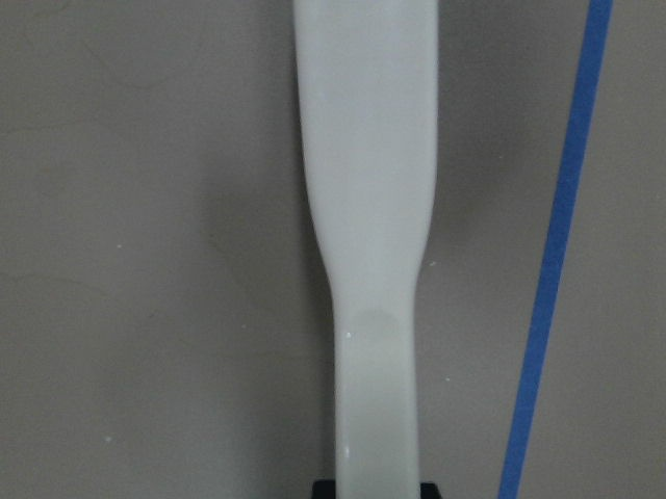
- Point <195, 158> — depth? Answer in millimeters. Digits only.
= 221
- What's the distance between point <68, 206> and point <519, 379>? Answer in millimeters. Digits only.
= 235
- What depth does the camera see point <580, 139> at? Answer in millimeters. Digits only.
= 218
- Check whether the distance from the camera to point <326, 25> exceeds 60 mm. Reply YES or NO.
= YES
